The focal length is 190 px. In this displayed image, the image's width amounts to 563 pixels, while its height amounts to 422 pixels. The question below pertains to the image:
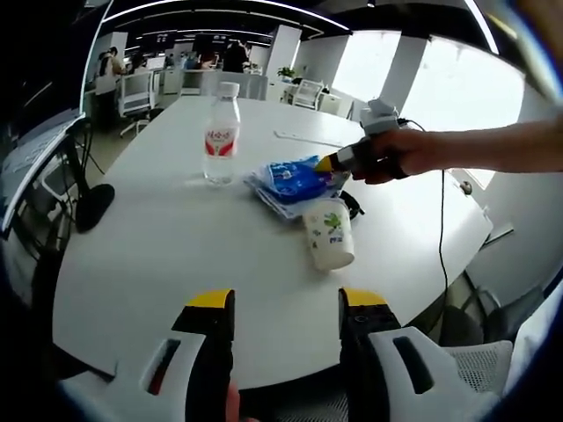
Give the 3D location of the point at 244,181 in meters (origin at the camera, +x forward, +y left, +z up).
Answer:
(0.311, 0.074, 0.049)

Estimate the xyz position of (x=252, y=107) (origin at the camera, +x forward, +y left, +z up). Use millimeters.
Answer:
(775, 164, 483)

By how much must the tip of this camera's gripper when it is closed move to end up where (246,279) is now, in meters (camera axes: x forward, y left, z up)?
(0.077, 0.045, -0.030)

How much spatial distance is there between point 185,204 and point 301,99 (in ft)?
11.161

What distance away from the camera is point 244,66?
2.114 metres

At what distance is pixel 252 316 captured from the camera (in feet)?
0.558

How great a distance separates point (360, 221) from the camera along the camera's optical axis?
0.333 m

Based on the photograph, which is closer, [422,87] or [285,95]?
[422,87]

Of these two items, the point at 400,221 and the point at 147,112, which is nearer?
the point at 400,221

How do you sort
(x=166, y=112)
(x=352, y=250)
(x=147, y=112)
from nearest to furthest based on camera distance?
(x=352, y=250) < (x=166, y=112) < (x=147, y=112)

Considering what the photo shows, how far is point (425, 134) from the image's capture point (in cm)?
20.6

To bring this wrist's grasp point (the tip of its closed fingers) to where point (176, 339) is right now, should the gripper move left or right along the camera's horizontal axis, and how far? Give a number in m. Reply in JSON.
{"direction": "left", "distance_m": 0.043}

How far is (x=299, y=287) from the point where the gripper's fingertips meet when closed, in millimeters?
97

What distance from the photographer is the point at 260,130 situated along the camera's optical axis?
55.2cm

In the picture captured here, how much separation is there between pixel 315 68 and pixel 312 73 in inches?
7.48

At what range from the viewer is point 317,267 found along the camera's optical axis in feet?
0.765

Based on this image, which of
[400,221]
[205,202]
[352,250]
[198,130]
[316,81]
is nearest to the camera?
[352,250]

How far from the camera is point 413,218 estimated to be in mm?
406

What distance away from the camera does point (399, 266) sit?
0.271 metres

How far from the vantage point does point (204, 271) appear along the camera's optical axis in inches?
7.56

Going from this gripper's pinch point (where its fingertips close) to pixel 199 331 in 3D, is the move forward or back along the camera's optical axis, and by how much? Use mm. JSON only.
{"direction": "back", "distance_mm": 62}

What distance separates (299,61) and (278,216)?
19.540 ft

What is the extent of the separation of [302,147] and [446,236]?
520 mm

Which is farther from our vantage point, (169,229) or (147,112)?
(147,112)

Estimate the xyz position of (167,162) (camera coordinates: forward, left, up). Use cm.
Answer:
(32.1, 25.1, 9.9)

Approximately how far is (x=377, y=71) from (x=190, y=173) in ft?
12.805

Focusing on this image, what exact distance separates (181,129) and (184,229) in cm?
38.7
